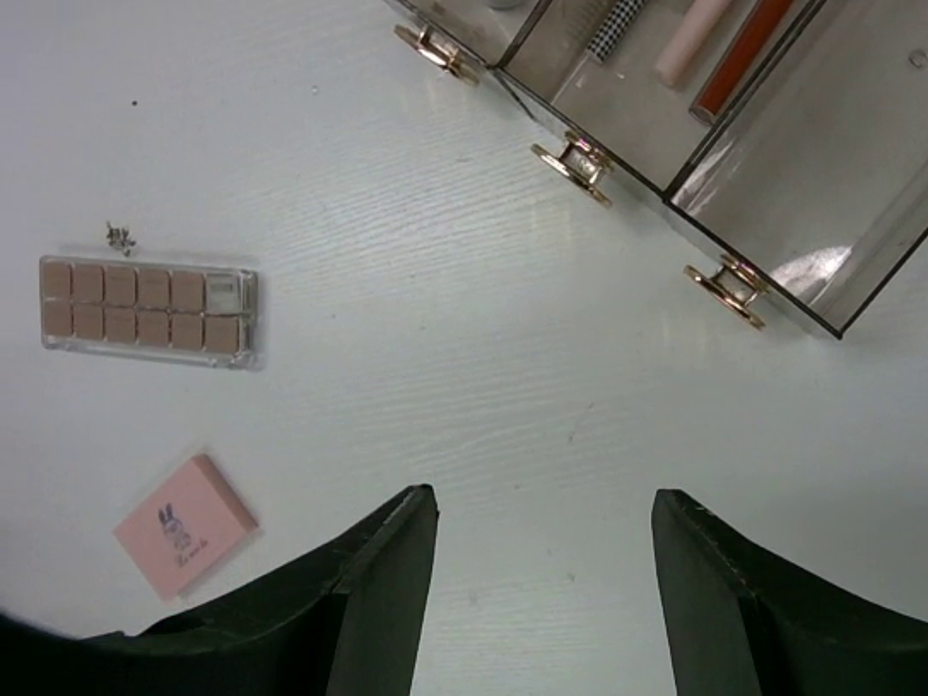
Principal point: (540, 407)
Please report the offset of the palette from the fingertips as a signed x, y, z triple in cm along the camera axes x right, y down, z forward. (-20.6, -7.2, 20.4)
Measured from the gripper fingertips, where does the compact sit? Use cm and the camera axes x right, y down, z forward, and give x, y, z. (-19.5, 4.4, 21.8)
